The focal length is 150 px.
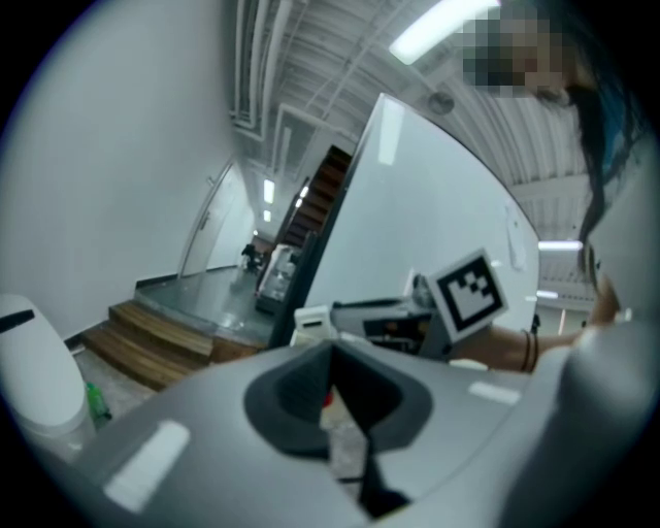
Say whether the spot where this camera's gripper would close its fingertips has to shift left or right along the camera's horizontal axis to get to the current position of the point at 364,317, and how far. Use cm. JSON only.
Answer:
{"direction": "right", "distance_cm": 3.0}

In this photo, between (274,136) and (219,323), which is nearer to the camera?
(219,323)

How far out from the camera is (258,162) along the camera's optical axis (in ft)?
7.566

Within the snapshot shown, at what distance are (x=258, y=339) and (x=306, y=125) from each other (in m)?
2.329

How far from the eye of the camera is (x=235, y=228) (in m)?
3.521

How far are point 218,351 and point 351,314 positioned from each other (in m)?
1.476

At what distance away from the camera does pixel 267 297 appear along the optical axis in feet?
7.277

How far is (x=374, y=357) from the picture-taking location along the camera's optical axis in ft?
0.256

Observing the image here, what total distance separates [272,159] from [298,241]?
141.2cm

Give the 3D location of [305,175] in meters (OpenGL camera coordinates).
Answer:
(-0.420, 1.491, -2.412)

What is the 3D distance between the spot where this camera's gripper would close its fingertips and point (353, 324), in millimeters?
66

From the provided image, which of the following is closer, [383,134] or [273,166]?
[383,134]

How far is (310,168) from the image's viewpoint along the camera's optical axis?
7.203 feet

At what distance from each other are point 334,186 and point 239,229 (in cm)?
307.0

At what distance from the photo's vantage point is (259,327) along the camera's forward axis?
61.14 inches

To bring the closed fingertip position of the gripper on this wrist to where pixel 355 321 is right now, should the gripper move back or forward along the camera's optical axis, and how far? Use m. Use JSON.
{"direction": "forward", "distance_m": 0.060}

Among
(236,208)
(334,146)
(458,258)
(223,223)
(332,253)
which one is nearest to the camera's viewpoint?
(332,253)

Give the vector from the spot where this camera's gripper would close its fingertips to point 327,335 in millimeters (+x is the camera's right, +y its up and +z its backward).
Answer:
(-13, -68, -137)

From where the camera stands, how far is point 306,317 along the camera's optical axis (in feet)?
0.810

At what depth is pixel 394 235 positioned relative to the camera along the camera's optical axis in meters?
0.326

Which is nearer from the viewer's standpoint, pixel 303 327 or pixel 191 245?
pixel 303 327

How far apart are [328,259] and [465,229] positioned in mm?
401

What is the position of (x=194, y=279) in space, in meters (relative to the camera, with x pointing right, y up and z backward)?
(-2.105, -0.252, -1.950)

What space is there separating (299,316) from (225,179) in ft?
9.088

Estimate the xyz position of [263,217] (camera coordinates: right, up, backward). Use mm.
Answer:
(-1652, 1152, -3573)

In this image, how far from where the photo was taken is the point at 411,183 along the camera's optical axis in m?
0.343

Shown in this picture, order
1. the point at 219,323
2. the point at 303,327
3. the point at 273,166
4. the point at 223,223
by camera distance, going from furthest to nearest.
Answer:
the point at 223,223, the point at 273,166, the point at 219,323, the point at 303,327
